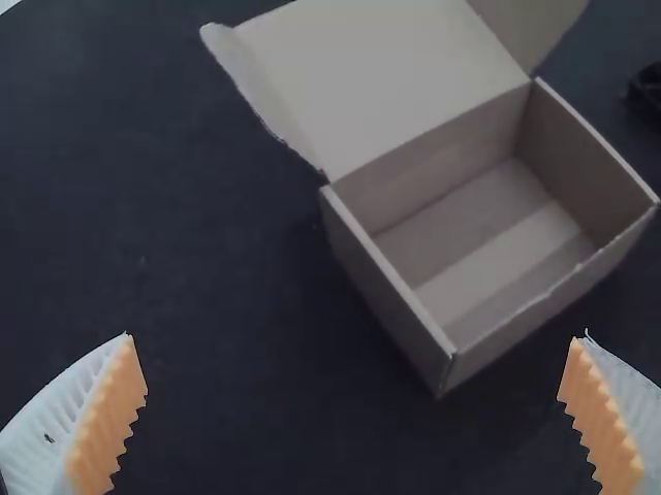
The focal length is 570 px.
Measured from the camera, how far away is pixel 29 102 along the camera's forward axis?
20.77 inches

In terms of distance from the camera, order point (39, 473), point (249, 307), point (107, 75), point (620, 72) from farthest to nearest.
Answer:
point (107, 75)
point (620, 72)
point (249, 307)
point (39, 473)

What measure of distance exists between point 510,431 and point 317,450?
125 mm

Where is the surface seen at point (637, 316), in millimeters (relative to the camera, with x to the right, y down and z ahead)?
(207, 43, 370)

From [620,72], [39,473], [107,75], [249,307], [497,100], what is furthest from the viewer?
[107,75]

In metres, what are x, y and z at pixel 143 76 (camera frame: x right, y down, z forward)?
(-0.219, -0.186, 0.522)

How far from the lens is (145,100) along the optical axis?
1.651ft

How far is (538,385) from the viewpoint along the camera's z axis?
354 mm

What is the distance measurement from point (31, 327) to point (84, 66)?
12.50 inches

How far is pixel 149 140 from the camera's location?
47.7cm

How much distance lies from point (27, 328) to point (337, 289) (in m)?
0.262

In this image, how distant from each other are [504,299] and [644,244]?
132mm

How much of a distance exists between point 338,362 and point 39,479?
29.6 cm

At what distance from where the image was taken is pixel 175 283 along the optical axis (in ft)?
1.333

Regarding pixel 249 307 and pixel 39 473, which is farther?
pixel 249 307

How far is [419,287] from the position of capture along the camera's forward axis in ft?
1.292

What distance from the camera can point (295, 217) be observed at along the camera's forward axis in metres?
0.427

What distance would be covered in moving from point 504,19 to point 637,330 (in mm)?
241

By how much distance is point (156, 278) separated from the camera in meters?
0.409

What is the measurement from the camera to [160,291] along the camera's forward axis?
0.404 metres

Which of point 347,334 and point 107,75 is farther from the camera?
point 107,75

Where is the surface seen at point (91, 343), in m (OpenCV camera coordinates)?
(-0.201, 0.065, 0.386)
